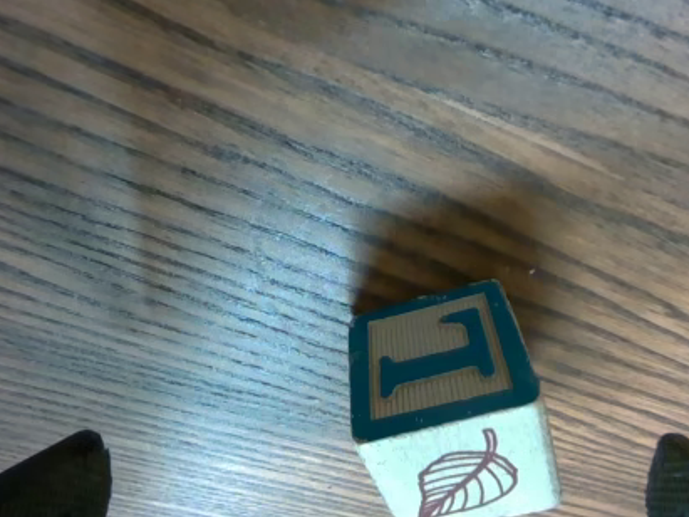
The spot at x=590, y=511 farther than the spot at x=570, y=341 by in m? 0.037 metres
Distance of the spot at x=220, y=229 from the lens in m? 0.097 metres
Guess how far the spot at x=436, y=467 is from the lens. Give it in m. 0.086 metres
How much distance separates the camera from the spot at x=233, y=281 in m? 0.104 metres
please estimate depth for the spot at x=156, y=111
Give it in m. 0.086 metres
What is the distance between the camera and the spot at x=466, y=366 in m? 0.087 metres
